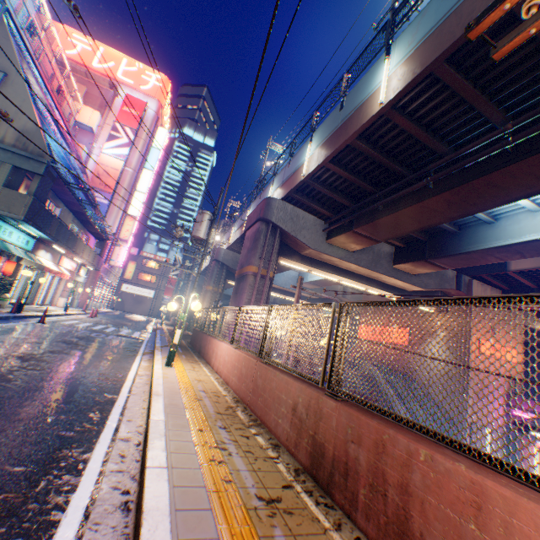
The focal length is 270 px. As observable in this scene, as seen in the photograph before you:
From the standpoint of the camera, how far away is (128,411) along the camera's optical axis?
189 inches

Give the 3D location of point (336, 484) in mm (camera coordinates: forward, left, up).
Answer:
(2988, -733, -2377)

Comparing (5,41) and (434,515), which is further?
(5,41)

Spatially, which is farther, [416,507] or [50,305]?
[50,305]

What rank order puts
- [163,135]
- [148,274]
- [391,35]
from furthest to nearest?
[148,274]
[163,135]
[391,35]

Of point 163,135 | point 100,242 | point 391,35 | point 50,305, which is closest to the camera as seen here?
point 391,35

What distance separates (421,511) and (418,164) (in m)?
11.9

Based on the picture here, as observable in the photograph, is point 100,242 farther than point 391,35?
Yes

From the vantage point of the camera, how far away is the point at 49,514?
7.51 feet

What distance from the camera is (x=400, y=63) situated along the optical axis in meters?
8.40

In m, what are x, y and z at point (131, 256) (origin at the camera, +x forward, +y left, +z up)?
(56.03, 28.80, 2.71)

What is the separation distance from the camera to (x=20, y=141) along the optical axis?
1260 cm

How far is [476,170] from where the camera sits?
8844 millimetres

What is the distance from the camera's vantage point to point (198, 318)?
2788 cm

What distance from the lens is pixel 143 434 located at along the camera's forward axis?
4.02 m

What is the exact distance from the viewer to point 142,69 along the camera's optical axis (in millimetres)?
36562

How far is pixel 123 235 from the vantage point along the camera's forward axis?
34.7 meters

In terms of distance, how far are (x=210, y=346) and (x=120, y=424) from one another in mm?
6776

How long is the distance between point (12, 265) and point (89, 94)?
30.2 meters

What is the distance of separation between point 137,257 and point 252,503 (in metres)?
60.6

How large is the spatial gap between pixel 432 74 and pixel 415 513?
10.00 metres

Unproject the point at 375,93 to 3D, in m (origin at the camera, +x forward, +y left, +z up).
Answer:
(9.33, -3.63, 6.11)

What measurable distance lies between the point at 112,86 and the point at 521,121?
40.9m
